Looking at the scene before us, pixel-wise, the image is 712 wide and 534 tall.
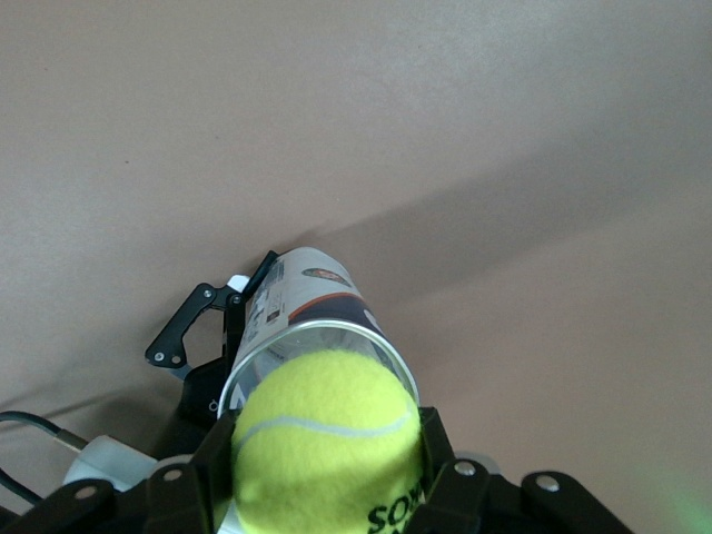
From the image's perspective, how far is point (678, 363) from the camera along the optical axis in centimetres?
41.7

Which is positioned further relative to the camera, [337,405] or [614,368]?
[614,368]

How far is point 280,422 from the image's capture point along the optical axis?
12.6 cm

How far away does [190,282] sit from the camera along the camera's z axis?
344 mm

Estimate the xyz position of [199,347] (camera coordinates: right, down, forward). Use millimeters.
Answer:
(-131, 65, 355)

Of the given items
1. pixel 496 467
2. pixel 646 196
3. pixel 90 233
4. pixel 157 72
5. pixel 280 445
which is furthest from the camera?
pixel 496 467

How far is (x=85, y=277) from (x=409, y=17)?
0.315 metres

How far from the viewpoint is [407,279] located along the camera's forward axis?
1.196 ft

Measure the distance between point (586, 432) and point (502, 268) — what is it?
201 mm

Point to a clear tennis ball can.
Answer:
[304,304]

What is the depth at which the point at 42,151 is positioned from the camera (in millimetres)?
306

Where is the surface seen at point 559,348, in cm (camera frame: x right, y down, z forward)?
(18.6, 7.4, 39.8)

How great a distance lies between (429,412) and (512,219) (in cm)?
25.3

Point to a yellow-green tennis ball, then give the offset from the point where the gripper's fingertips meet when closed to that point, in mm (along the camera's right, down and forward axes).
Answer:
(325, 450), offset (2, -10, -46)

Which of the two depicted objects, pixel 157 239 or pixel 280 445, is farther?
pixel 157 239

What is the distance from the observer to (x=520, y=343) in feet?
1.286

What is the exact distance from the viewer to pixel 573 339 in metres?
0.397

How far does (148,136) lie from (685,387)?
0.539 metres

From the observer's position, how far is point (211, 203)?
0.330 metres
